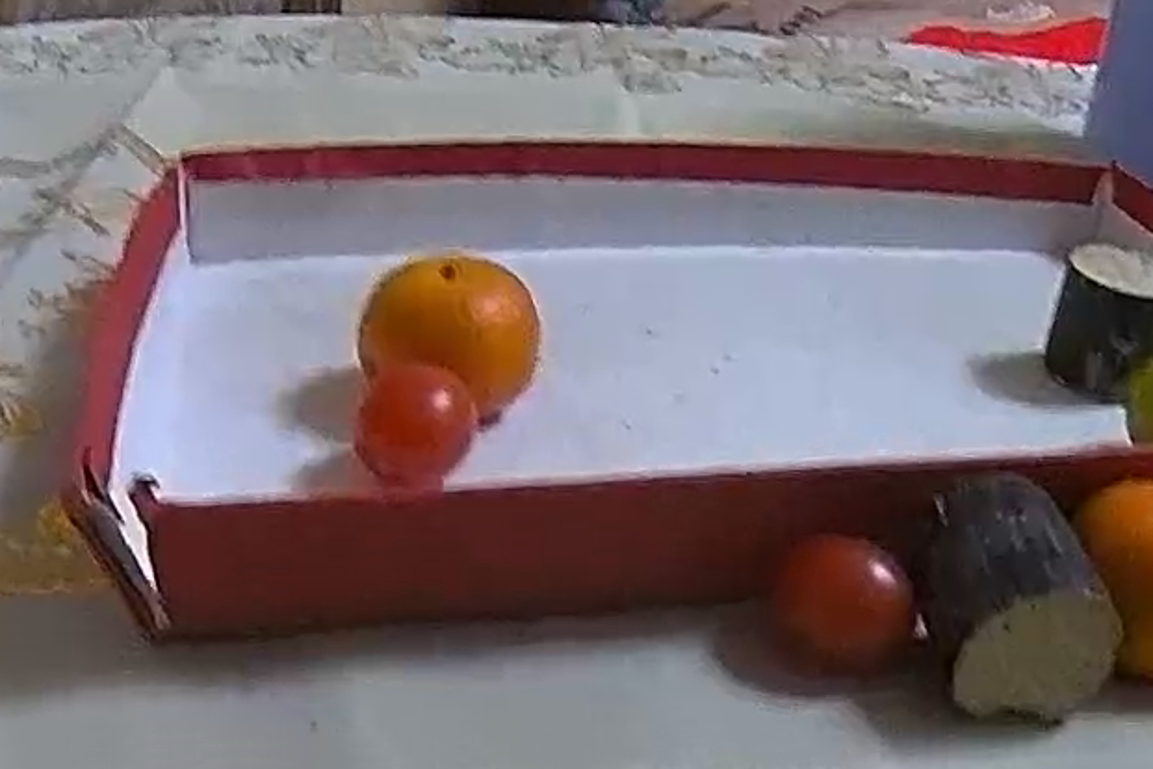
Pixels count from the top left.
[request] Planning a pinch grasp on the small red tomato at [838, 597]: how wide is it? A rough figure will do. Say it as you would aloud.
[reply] Three centimetres
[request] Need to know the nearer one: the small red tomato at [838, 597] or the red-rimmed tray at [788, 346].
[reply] The small red tomato
